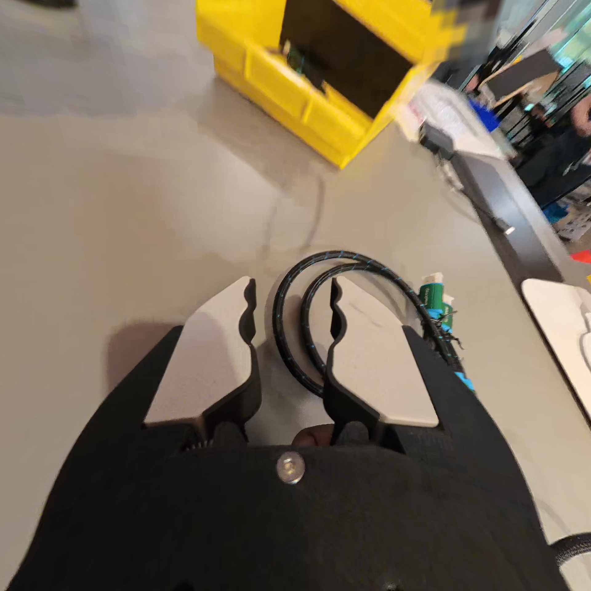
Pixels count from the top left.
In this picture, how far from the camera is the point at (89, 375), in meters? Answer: 0.129m
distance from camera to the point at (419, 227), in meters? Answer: 0.292m
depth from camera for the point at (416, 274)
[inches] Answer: 9.9in
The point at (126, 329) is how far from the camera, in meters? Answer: 0.144m
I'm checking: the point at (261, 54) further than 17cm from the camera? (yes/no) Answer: yes
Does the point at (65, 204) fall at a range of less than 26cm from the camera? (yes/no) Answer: yes
